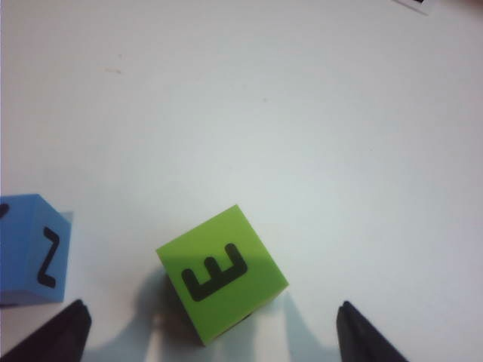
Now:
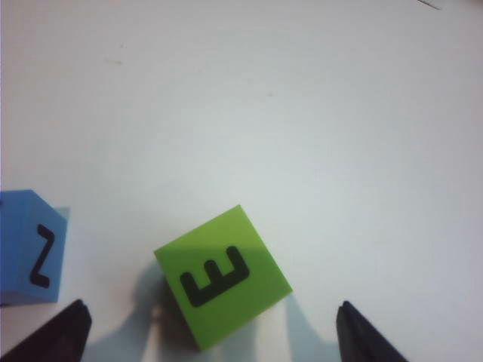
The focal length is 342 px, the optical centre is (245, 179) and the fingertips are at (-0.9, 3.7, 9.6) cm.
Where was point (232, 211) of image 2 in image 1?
[230, 211]
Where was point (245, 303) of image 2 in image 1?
[244, 297]
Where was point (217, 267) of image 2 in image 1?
[216, 263]
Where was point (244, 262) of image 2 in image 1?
[242, 259]
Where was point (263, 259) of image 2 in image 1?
[260, 255]
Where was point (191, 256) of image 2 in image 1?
[191, 254]
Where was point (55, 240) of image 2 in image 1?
[60, 242]
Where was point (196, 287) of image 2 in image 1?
[197, 283]
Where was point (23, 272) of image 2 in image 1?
[30, 272]
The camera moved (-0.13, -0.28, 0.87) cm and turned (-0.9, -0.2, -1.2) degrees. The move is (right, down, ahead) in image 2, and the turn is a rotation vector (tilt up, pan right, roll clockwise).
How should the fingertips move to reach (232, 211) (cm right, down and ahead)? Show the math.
In image 1: (230, 211)
Lens distortion: small
Corrected for the turn = (230, 211) rotated by (0.9, 0.2, 1.2) degrees = (231, 205)
Parallax in y = 205 − 211 = -6 px, too small to triangulate
Estimated depth ≈ 18.1 cm
Right of the camera = (x − centre x) × depth / focal length = (232 − 245) × 18.1 / 342 = -0.7 cm
Down from the camera = (y − centre y) × depth / focal length = (211 − 179) × 18.1 / 342 = 1.7 cm
Offset = (right, down, depth) − fingertips = (-0.7, 1.7, 18.1) − (-0.9, 3.7, 9.6) = (0.2, -2.0, 8.5) cm
Between the fingers? no
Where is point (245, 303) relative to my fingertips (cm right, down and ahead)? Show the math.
In image 1: (244, 297)
Lens distortion: small
Corrected for the turn = (244, 297) rotated by (0.9, 0.2, 1.2) degrees = (243, 291)
Parallax in y = 291 − 303 = -12 px
Pixels from centre = 291 − 179 = 112 px
Depth = (focal length × move down − pixels from centre × move ahead) / parallax = (342 × (-0.28) − 112 × 0.87) / (-12) = (-95.76 − 97.44) / (-12) = -193.2 / (-12) = 16.1 cm
Right of the camera = (x − centre x) × depth / focal length = (245 − 245) × 16.1 / 342 = 0.0 cm
Down from the camera = (y − centre y) × depth / focal length = (303 − 179) × 16.1 / 342 = 5.8 cm
Offset = (right, down, depth) − fingertips = (0.0, 5.8, 16.1) − (-0.9, 3.7, 9.6) = (0.9, 2.1, 6.5) cm
Between the fingers? no
